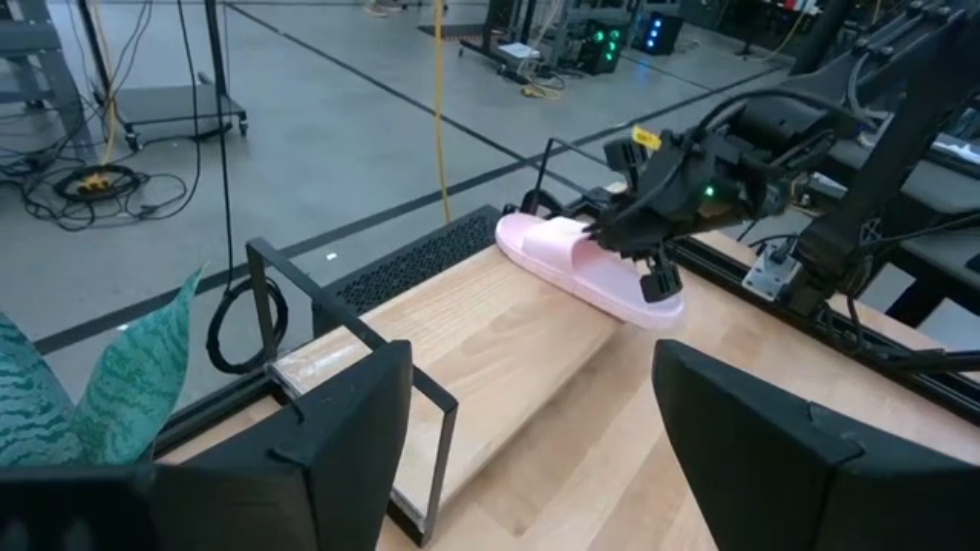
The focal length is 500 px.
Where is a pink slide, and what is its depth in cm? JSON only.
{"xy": [545, 245], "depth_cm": 59.9}
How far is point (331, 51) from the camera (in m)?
3.911
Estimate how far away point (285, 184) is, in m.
2.326
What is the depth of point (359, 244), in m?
2.073
